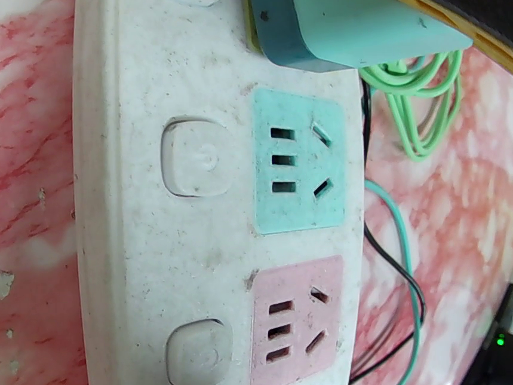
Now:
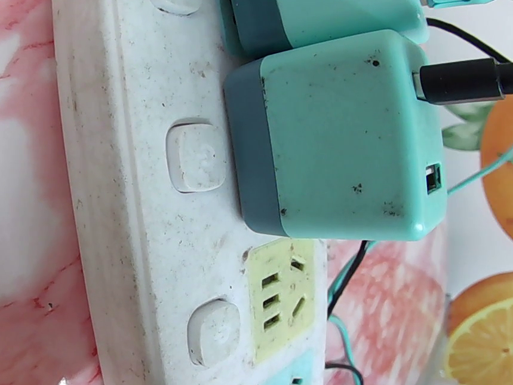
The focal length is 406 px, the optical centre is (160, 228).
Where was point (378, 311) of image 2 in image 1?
[464, 135]
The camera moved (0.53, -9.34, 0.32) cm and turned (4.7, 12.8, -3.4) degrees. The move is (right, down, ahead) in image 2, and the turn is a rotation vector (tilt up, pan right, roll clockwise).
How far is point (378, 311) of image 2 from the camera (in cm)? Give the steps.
Match in image 1: (464, 135)
Lens distortion: too large to triangulate
Depth ≈ 25.3 cm
